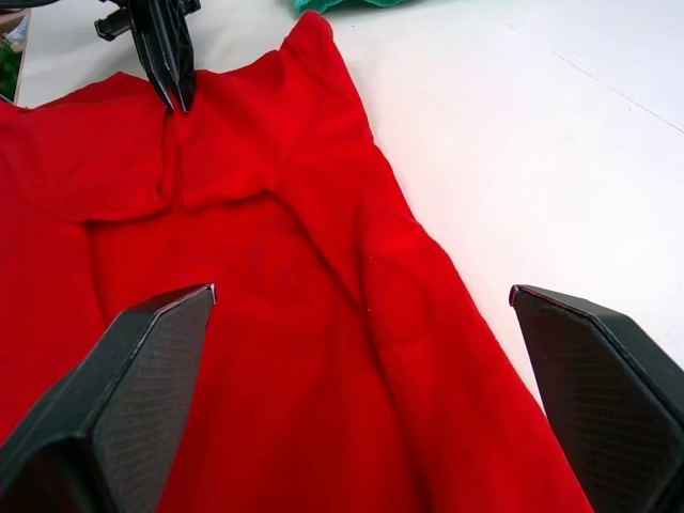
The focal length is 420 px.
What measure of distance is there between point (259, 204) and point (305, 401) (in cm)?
10.8

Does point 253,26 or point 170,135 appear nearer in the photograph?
point 170,135

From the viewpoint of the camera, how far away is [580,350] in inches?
2.90

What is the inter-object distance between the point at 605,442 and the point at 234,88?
26.7 centimetres

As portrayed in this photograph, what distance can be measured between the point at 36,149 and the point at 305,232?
0.173 metres

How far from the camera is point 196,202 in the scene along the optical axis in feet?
0.694

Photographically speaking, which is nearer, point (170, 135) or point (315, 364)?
point (315, 364)

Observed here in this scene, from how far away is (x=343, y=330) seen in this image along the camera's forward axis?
0.168 metres

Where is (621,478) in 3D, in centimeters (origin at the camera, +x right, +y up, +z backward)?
(4.3, -3.5, -6.4)

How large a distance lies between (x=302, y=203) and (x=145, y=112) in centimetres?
13.4

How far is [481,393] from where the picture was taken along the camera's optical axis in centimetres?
13.8

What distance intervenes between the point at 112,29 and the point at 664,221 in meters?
0.361

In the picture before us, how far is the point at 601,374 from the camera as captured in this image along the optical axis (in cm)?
6.8

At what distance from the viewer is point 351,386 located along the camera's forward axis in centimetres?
15.0

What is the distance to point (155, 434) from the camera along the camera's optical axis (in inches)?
2.67

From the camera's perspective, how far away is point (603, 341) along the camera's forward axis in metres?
0.068

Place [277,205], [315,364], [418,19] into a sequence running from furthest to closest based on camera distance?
[418,19] → [277,205] → [315,364]

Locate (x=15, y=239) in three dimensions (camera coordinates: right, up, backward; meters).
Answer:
(-0.158, 0.007, -0.199)

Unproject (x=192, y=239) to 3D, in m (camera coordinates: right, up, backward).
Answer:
(-0.073, 0.007, -0.204)

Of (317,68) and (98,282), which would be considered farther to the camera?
(317,68)

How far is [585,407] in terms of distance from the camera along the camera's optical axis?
72 millimetres

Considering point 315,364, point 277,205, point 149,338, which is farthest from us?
point 277,205

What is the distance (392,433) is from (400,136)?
18.0 cm
